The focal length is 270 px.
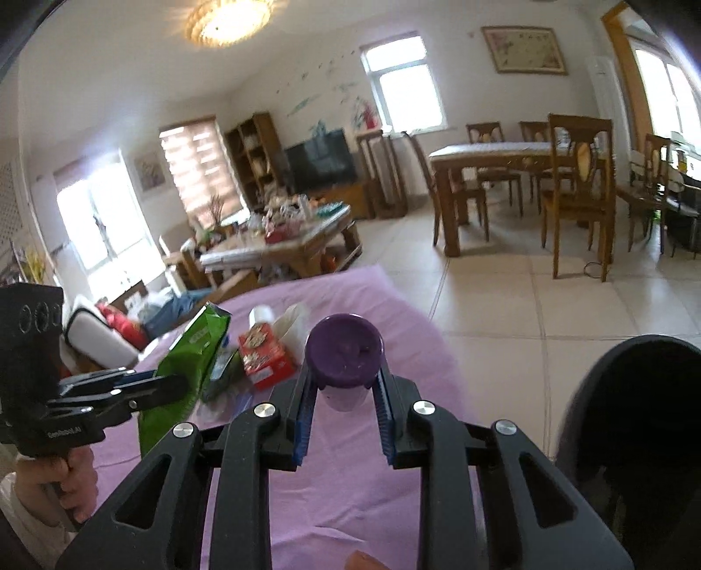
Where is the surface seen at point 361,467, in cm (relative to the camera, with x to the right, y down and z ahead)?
(1.3, 13.4, 17.8)

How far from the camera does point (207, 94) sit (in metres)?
2.930

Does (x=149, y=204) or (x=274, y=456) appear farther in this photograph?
(x=149, y=204)

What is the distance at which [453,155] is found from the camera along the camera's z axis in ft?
4.921

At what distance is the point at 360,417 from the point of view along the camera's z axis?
222mm

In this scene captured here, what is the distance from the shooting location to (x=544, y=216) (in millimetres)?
1490

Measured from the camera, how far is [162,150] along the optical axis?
105.67 inches

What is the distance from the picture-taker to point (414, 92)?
2469 millimetres

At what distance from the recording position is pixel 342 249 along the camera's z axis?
2.364 meters

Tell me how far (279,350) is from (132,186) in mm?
3595

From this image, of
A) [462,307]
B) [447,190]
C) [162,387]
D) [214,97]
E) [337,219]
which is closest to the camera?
[162,387]

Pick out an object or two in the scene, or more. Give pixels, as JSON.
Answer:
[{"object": "black bin", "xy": [635, 421]}]

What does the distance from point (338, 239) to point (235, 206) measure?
2.412 meters

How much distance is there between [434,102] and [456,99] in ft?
0.943

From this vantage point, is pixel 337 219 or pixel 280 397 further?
pixel 337 219

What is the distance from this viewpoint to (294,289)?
18.98 inches

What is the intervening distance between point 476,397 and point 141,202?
3.815 meters

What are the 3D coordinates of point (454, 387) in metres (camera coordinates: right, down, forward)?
(0.097, 0.083, 0.217)
